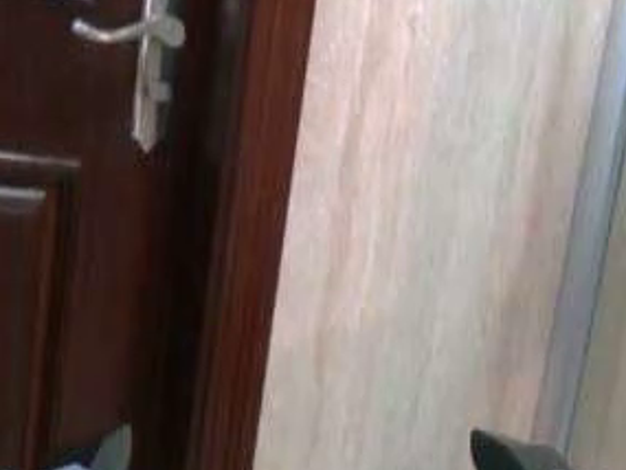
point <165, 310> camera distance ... 82 cm
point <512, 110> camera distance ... 95 cm
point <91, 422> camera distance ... 82 cm
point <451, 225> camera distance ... 92 cm
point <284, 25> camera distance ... 72 cm
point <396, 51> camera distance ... 83 cm
